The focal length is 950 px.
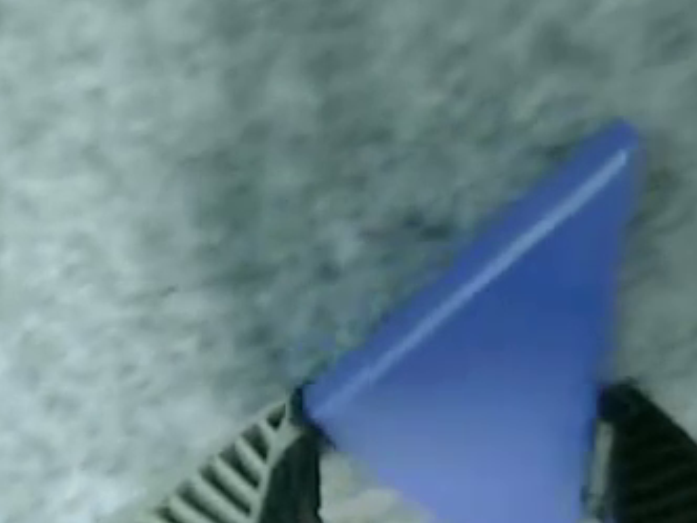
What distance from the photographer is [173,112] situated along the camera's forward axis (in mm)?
99

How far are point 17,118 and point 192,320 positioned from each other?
28mm

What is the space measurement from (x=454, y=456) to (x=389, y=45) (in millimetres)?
48

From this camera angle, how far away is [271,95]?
98mm

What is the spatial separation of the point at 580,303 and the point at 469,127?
0.022m

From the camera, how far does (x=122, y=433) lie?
118 millimetres

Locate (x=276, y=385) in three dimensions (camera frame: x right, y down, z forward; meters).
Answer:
(-0.009, 0.015, 0.115)

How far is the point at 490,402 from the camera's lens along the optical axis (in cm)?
10.8

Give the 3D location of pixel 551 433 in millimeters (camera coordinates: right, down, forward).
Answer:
(24, 20, 110)

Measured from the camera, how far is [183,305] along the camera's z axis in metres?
0.109

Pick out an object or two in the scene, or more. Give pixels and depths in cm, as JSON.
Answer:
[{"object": "triangle", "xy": [500, 316], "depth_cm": 10.2}]

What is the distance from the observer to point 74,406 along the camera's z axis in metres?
0.116

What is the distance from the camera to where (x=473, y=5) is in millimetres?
94

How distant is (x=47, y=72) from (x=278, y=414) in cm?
4.6

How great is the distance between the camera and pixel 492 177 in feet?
0.337
